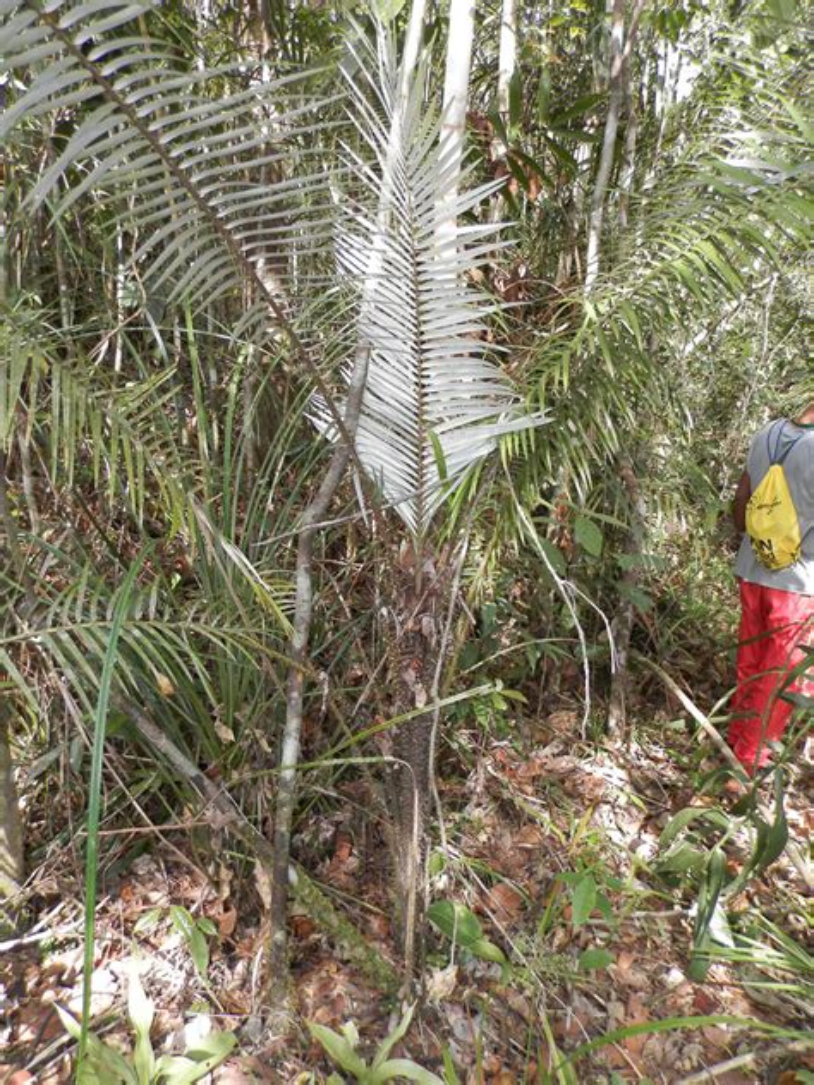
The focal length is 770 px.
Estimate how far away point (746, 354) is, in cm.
400.7
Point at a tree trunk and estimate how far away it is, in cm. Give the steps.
Pixel: (413, 740)
Edge pixels: (406, 977), (413, 551)
Apparent size = √((413 − 406)² + (977 − 551)²) = 426 px
Physical size ≈ 111.1 cm
Distance from the camera = focal length × physical size ÷ apparent size = 770 × 111.1 ÷ 426 = 200.8 cm
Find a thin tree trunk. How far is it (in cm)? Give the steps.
Pixel: (299, 677)
Edge pixels: (273, 1001), (361, 352)
Apparent size = √((361 − 273)² + (1001 − 352)²) = 655 px
Physical size ≈ 159.7 cm
Distance from the camera = focal length × physical size ÷ apparent size = 770 × 159.7 ÷ 655 = 187.7 cm
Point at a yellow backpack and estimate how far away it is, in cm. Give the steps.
Pixel: (775, 514)
Edge pixels: (775, 569), (780, 423)
Apparent size = √((780 − 775)² + (569 − 423)²) = 146 px
Physical size ≈ 56.7 cm
Distance from the camera = focal length × physical size ÷ apparent size = 770 × 56.7 ÷ 146 = 299.0 cm
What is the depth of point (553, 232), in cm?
304.0
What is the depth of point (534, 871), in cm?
264.5
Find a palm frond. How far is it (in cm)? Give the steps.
Pixel: (419, 303)
Edge pixels: (385, 48), (426, 529)
Apparent size = √((426 − 385)² + (529 − 48)²) = 483 px
Physical size ≈ 113.8 cm
Distance from the camera = focal length × physical size ÷ apparent size = 770 × 113.8 ÷ 483 = 181.4 cm
